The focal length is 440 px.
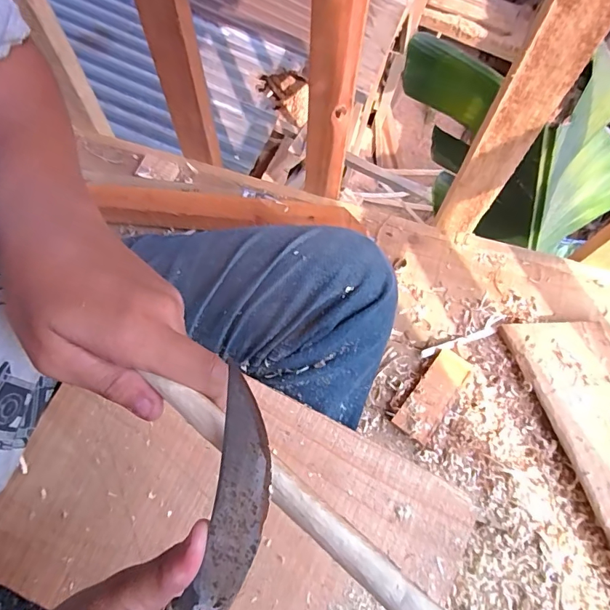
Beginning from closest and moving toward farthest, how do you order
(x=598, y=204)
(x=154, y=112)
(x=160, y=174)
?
(x=160, y=174), (x=598, y=204), (x=154, y=112)

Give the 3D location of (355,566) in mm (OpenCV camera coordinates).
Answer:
(18, 95, 160)

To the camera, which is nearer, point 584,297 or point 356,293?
point 356,293

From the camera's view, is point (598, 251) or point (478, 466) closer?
point (478, 466)

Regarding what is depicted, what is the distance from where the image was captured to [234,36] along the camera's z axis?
198.6 cm

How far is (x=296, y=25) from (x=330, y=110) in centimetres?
201.5

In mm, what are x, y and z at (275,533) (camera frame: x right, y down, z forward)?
(-21, 167, 320)

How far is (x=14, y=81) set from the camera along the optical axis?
0.278 meters

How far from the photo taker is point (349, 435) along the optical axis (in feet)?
1.106

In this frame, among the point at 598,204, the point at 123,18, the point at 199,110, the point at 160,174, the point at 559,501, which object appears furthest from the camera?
the point at 123,18

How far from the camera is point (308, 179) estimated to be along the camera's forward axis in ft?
2.133

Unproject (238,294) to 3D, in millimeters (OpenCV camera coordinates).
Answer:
(-55, -9, 358)

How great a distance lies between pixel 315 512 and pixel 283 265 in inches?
8.82

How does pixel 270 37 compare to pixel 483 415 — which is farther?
pixel 270 37

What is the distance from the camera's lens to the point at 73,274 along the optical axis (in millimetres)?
203

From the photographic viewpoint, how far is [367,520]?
327mm

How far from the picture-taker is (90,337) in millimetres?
193

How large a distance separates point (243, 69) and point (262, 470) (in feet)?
6.876

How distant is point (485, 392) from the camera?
54.9 centimetres

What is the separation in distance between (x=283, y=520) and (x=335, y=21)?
445mm

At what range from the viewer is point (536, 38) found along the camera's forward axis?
0.372 meters

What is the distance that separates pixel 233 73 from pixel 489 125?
5.757 ft

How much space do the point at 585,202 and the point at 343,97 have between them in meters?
0.845
